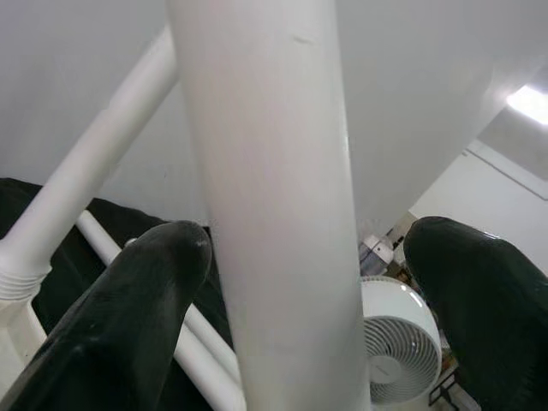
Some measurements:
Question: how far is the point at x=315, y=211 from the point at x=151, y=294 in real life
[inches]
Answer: 1.5

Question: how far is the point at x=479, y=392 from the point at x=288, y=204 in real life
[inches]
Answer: 2.1

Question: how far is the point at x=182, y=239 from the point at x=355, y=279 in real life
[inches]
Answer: 1.7

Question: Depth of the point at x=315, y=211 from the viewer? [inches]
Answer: 3.0

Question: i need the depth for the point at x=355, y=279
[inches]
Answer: 3.3

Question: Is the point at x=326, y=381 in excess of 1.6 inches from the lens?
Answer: Yes

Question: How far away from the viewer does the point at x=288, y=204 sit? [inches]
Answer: 3.0

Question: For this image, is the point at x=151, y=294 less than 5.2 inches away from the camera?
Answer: Yes

